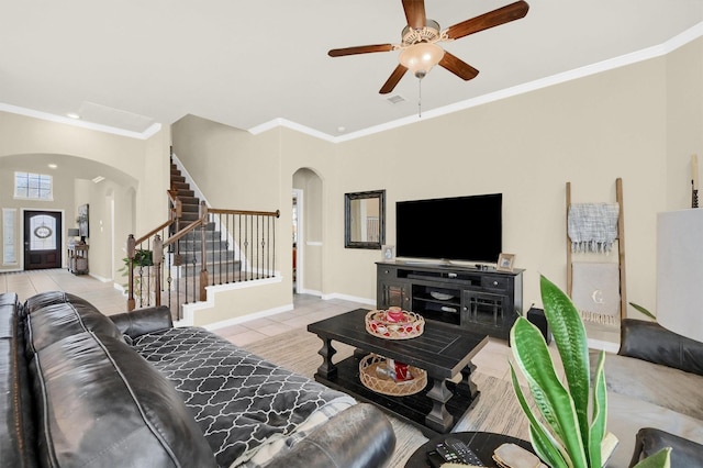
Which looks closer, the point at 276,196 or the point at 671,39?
the point at 671,39

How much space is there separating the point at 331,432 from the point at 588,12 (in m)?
3.28

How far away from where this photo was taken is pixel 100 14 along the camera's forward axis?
2.40m

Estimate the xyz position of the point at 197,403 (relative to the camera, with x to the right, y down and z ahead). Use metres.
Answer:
(-0.70, 0.77, 1.41)

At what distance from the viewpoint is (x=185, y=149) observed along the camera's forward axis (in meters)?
6.77

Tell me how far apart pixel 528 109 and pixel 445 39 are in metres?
2.11

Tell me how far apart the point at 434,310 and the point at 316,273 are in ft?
8.16

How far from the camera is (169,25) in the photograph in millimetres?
2539

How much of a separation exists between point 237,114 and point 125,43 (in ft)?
5.78

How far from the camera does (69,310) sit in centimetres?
139

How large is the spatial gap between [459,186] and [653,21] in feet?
7.15

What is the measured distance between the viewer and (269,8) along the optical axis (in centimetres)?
235

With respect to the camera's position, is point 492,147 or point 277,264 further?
point 277,264

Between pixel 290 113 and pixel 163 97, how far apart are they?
1.57 meters

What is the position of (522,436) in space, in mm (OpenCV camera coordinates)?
(1029, 1221, 1878)

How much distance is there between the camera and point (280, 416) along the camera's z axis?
1.32 meters

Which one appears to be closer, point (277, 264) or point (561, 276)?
point (561, 276)

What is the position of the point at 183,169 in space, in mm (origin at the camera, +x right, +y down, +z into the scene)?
(-3624, -1390, 6746)

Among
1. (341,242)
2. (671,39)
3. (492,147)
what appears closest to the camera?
(671,39)

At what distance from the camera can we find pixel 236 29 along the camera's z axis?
259cm

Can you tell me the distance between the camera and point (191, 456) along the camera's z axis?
69cm

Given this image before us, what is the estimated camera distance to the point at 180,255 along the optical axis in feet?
16.4

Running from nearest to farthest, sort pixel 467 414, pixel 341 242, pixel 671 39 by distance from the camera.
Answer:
pixel 467 414 < pixel 671 39 < pixel 341 242
